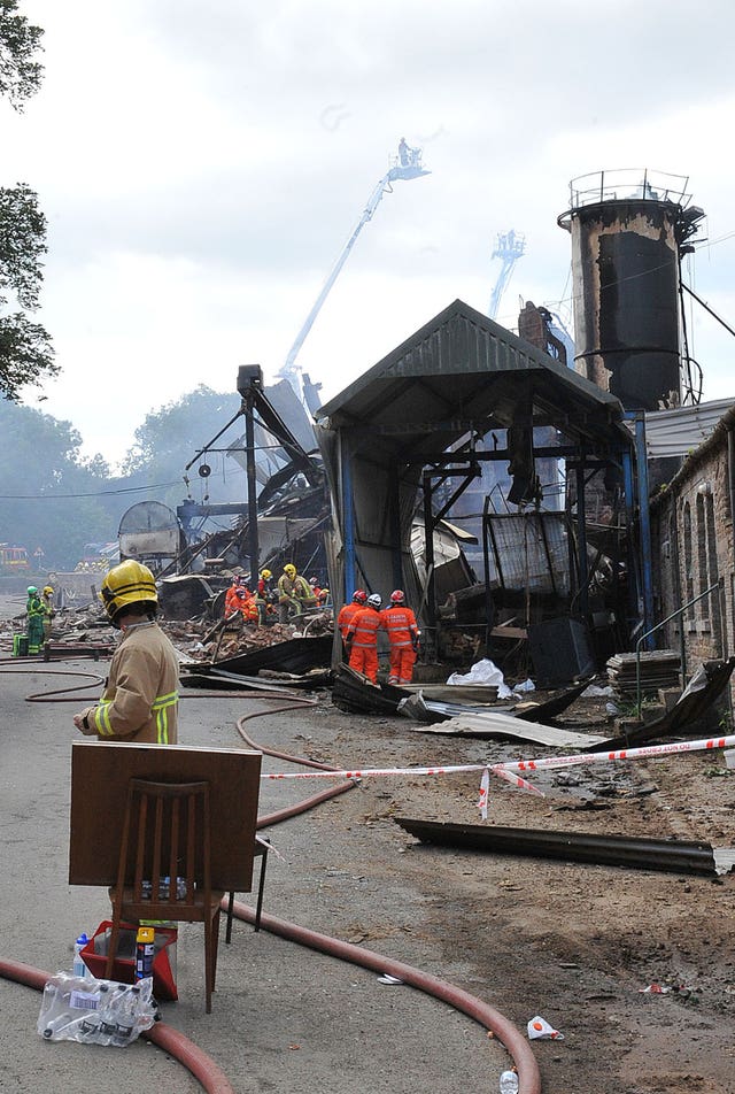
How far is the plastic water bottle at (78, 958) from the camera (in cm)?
458.6
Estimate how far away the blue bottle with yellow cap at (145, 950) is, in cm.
461.3
